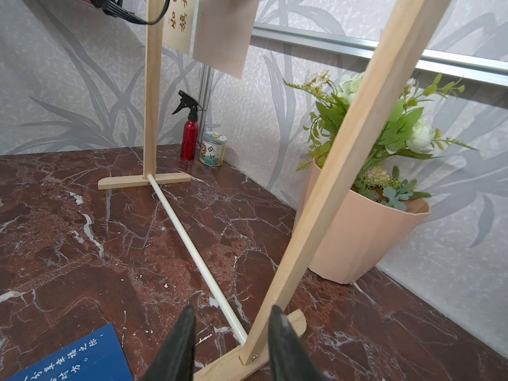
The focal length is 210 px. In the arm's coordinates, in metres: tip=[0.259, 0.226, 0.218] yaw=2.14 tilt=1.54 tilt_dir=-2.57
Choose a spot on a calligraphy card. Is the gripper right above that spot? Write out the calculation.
Calligraphy card: pixel (92, 360)
Where the gripper would land: below the picture
Error right in the picture ~ -0.110 m
Error up in the picture ~ 0.063 m
Picture right, in the arm's axes = (cos(yaw), sin(yaw)) = (cos(2.14), sin(2.14)) = (-0.539, 0.842)
Picture up, in the arm's axes = (-sin(yaw), cos(yaw)) = (-0.842, -0.539)
Move = error right * picture right + error up * picture up = -0.110 * (-0.539, 0.842) + 0.063 * (-0.842, -0.539) = (0.006, -0.127) m
New position = tip + move = (0.259, 0.226) + (0.006, -0.127) = (0.265, 0.099) m
Distance to move = sqrt(0.006**2 + (-0.127)**2) = 0.127 m
Lined up (within 0.02 m)? 0.127 >= 0.02, so no
